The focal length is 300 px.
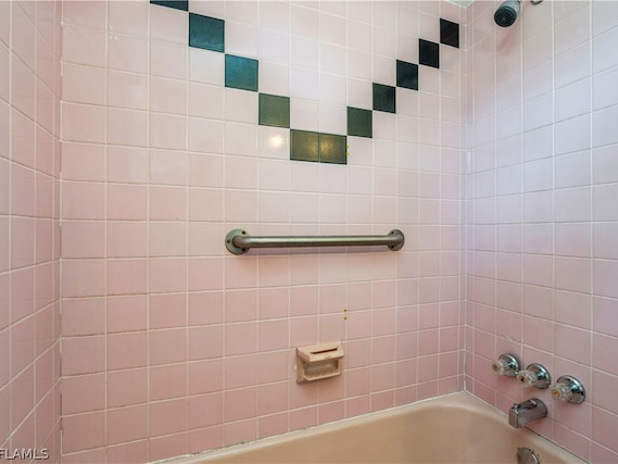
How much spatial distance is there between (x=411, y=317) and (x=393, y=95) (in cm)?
86

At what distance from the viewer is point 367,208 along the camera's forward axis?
1.11 metres

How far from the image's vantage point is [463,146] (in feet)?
4.14

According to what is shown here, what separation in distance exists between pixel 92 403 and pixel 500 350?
1329 mm

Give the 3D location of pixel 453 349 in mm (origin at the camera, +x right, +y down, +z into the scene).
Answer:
(607, 491, 1256)

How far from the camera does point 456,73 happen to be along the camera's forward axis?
125cm

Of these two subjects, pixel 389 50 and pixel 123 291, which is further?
pixel 389 50

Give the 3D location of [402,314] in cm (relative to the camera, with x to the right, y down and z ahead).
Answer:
(36, 32, 117)

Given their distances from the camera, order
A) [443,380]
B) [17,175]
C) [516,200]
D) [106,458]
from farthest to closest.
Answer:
[443,380] > [516,200] > [106,458] > [17,175]

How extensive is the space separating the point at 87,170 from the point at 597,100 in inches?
55.8

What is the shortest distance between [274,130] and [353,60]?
1.34ft

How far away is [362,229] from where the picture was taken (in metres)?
1.10

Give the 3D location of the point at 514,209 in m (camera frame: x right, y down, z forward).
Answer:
(0.73, -0.08, 1.05)

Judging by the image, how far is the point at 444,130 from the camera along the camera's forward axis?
4.04 ft

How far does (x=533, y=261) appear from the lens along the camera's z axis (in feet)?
3.24

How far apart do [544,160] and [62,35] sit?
144 cm

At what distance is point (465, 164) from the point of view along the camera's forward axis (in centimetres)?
126

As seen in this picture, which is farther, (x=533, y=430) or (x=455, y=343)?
(x=455, y=343)

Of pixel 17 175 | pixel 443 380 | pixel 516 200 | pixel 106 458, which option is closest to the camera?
pixel 17 175

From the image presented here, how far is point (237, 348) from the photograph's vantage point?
0.97 metres

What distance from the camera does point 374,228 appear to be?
1.12 m

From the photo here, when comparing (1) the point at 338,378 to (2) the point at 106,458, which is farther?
(1) the point at 338,378

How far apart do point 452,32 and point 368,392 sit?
1.48m
